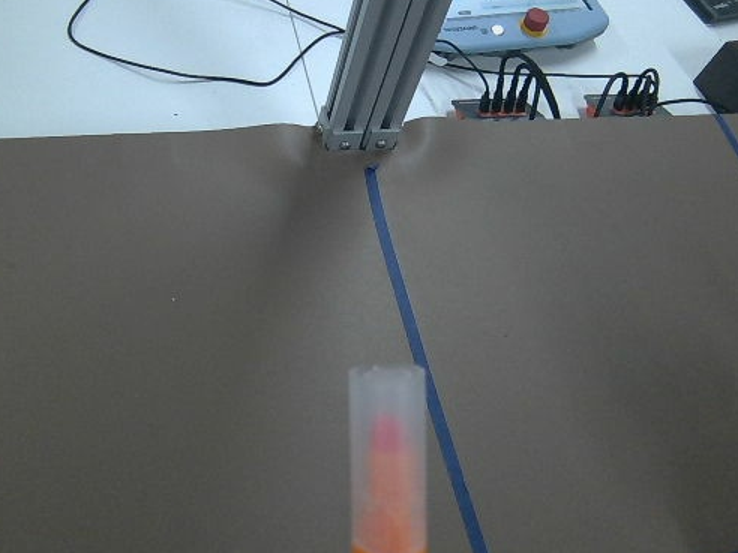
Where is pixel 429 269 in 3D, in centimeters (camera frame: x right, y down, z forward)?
(4.8, -0.6, 55.7)

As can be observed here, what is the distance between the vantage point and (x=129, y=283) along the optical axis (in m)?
0.49

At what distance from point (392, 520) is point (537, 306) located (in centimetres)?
44.3

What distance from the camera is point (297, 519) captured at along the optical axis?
0.44 metres

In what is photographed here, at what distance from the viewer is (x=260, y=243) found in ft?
1.75

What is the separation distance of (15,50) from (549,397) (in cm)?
62.6

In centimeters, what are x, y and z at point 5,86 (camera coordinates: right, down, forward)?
(-36.6, -19.2, 68.0)

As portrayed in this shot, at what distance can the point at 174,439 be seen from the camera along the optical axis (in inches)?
17.53

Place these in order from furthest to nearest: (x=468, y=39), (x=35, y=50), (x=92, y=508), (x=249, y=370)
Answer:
1. (x=468, y=39)
2. (x=35, y=50)
3. (x=249, y=370)
4. (x=92, y=508)

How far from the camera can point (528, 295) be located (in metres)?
0.57

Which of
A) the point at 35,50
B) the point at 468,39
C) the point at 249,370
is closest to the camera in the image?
the point at 249,370

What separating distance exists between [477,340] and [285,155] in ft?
0.72

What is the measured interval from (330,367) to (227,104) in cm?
36.7

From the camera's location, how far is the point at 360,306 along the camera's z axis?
1.723 feet

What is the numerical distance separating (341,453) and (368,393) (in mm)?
339

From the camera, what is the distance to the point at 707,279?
2.038 feet

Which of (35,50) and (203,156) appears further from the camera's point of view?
(35,50)

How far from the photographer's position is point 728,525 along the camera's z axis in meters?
0.51

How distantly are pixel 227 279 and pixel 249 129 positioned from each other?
145mm

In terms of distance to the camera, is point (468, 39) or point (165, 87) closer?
point (165, 87)

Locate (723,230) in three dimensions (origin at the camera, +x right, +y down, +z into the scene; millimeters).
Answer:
(328, -43, 657)

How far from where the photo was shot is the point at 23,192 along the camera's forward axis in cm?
50.6
